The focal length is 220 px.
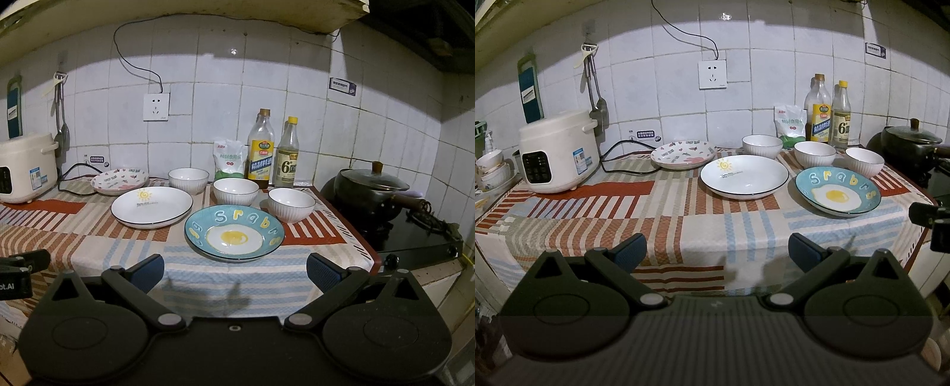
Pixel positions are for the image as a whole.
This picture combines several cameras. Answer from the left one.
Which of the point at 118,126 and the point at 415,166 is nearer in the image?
the point at 118,126

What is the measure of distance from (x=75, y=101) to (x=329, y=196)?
0.998m

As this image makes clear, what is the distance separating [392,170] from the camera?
811 millimetres

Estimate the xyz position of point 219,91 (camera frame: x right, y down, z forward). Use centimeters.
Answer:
(-4.8, -36.6, 64.2)

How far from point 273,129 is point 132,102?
0.489m

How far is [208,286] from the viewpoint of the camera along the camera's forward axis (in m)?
0.375

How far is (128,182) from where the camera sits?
678mm

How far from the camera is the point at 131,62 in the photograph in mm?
562

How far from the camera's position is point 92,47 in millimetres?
506

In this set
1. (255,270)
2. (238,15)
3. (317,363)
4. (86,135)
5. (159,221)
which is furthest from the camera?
(86,135)

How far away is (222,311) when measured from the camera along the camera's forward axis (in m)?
0.409

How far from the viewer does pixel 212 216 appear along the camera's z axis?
501 millimetres

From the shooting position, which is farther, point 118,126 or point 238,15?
point 118,126

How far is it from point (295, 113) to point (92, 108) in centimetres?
71.7

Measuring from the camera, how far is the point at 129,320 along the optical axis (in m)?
0.052

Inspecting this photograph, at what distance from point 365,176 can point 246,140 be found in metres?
0.412

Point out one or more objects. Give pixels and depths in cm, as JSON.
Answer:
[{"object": "tablecloth", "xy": [207, 285], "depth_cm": 37.4}]

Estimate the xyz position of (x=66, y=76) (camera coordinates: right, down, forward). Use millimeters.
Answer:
(-622, -479, 532)
